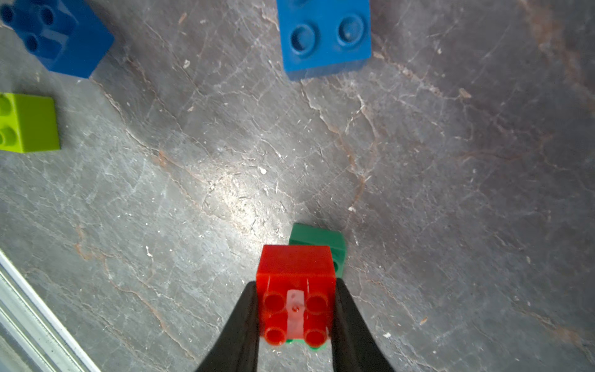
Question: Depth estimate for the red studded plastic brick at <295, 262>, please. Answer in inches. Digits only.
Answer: 3.5

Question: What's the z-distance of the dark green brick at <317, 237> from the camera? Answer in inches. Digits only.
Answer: 4.8

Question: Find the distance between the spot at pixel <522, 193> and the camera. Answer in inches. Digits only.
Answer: 4.4

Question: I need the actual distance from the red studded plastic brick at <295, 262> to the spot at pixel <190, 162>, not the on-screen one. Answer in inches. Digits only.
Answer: 3.5

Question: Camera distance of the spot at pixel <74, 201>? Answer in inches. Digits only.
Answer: 5.9

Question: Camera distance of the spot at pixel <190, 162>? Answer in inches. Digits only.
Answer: 5.2

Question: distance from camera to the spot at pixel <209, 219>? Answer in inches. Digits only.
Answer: 5.5

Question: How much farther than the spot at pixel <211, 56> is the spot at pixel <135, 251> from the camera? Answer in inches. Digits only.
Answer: 1.4

